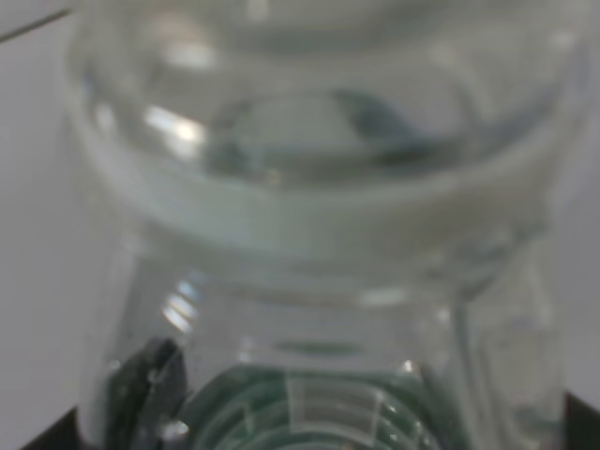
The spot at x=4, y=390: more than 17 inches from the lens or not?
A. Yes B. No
B
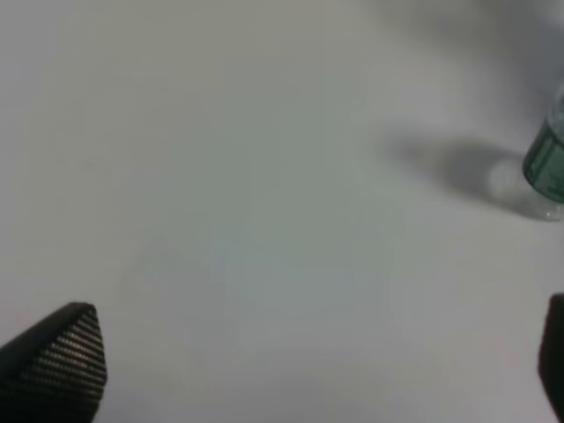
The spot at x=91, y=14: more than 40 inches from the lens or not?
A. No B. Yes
A
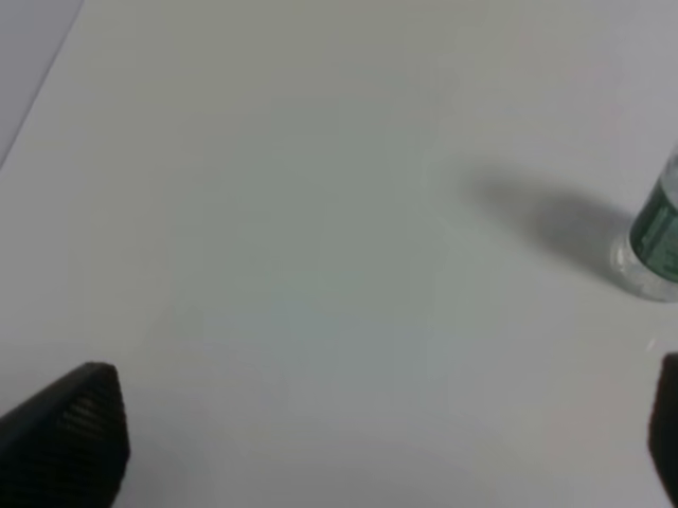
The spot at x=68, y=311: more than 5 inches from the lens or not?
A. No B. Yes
B
